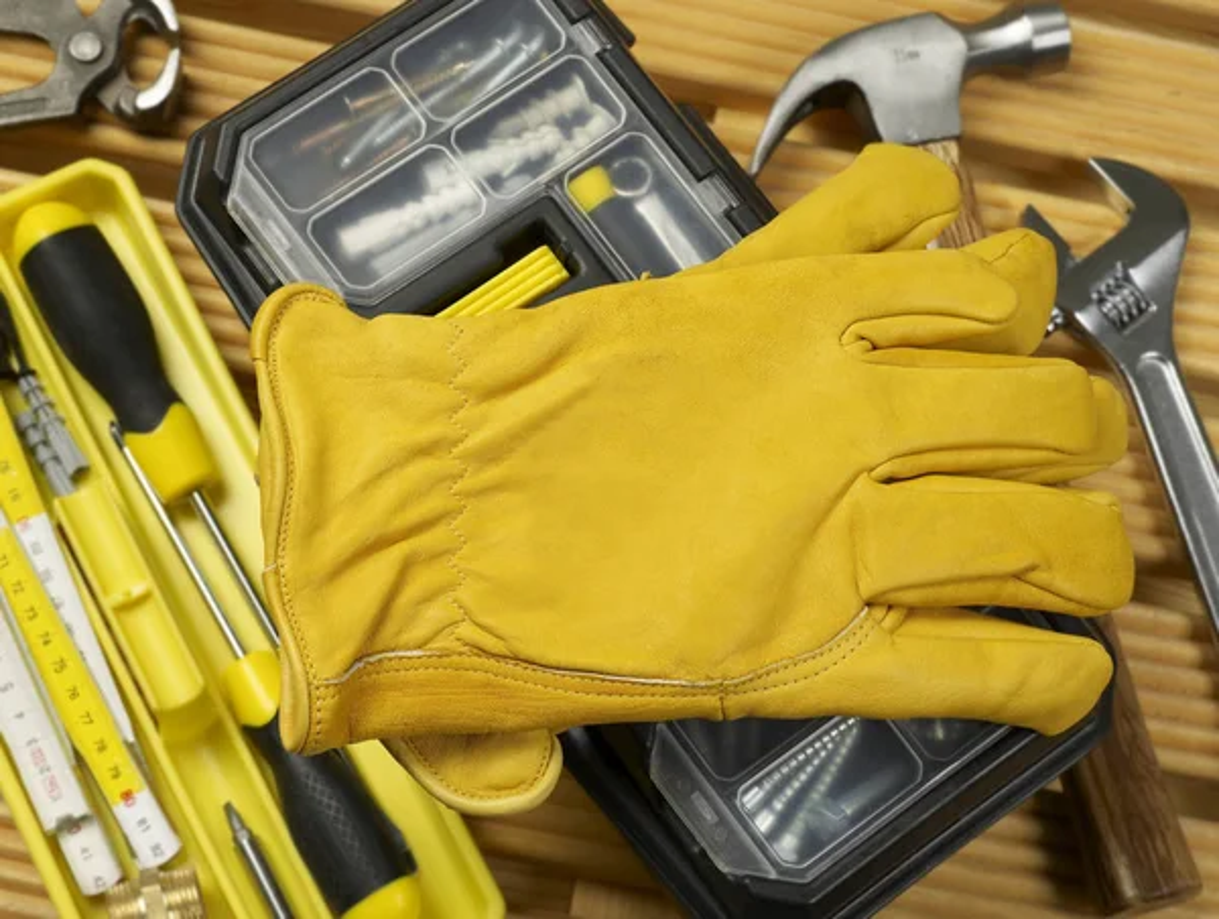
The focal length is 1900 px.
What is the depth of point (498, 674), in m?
0.50
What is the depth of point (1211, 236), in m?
0.68
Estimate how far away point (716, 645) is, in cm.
50.3
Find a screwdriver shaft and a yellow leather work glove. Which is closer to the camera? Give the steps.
Screwdriver shaft: pixel (179, 545), depth ≈ 60.8 cm
Yellow leather work glove: pixel (693, 497), depth ≈ 51.0 cm
Compare the depths: 51.0 < 60.8
Closer to the camera: yellow leather work glove
